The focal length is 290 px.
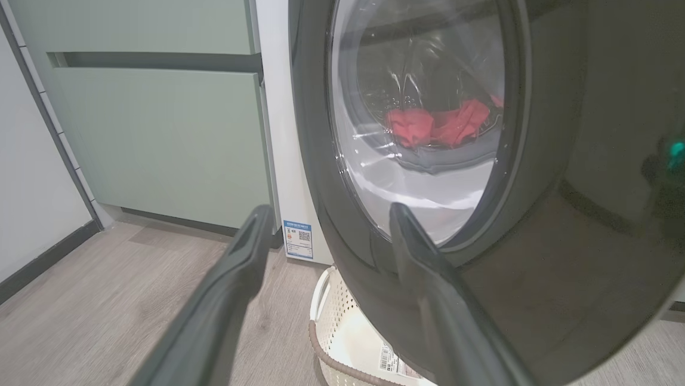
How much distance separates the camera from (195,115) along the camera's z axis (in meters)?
0.623

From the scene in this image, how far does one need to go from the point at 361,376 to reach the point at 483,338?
16.17 inches

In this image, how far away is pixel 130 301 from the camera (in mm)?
695

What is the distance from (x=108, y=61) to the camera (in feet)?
2.009

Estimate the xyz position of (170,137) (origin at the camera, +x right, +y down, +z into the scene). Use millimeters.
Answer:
(-398, -128, 672)

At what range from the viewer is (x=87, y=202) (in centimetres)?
86.7

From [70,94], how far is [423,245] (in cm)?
93.7

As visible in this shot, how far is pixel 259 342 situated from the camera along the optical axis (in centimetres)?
61.1

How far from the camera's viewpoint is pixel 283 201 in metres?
0.672

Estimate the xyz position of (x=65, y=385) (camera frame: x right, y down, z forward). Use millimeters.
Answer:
(-534, 372, 522)

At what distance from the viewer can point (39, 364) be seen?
21.72 inches

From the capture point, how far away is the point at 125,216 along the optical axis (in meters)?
0.970

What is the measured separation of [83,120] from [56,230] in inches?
13.44

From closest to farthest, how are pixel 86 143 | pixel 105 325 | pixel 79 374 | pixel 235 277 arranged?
pixel 235 277 → pixel 79 374 → pixel 105 325 → pixel 86 143

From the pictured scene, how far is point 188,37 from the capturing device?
0.532 metres

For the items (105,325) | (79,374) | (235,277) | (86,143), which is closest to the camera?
(235,277)

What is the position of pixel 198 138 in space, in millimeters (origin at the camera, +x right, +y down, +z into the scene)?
(-320, -122, 651)

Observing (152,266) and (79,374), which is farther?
(152,266)

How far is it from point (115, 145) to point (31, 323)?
0.460m

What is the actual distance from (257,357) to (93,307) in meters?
0.442

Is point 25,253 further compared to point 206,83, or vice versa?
point 25,253

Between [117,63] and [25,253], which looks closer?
[117,63]

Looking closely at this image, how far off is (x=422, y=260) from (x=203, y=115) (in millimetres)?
652
